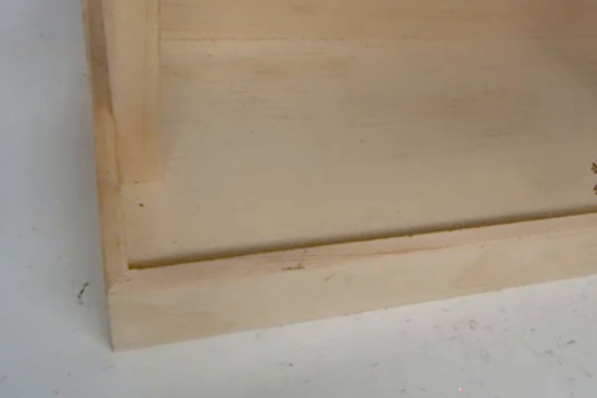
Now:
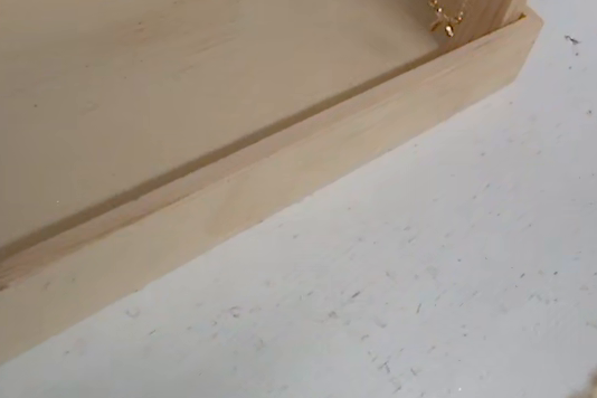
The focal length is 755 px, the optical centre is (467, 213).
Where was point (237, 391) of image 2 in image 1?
[461, 388]
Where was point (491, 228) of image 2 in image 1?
out of view
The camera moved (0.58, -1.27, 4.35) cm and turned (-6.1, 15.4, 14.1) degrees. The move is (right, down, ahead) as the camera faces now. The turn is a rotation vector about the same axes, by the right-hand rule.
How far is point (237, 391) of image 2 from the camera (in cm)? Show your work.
In image 1: (461, 388)
Lens distortion: small, but non-square pixels can throw off triangulation
Depth by eye ≈ 23.9 cm
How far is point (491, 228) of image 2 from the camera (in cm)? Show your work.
In image 1: out of view, so can't triangulate
Depth by eye ≈ 31.7 cm
